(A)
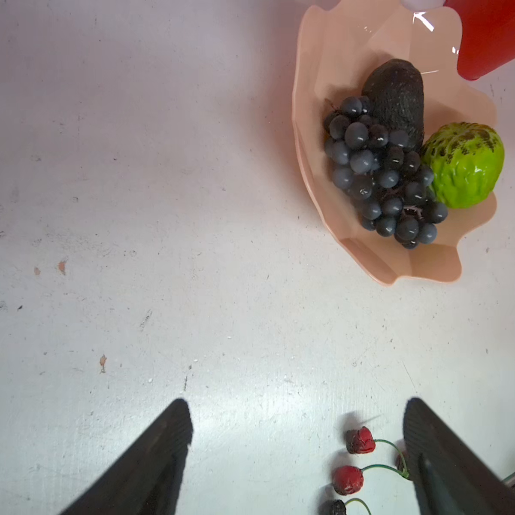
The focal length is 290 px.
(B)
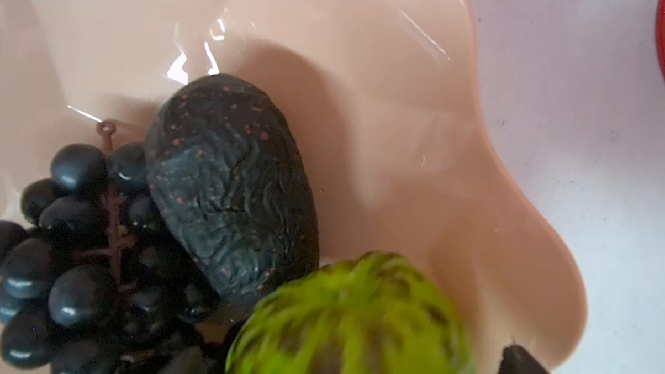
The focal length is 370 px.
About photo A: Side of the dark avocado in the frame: right.
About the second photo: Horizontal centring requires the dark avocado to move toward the right.
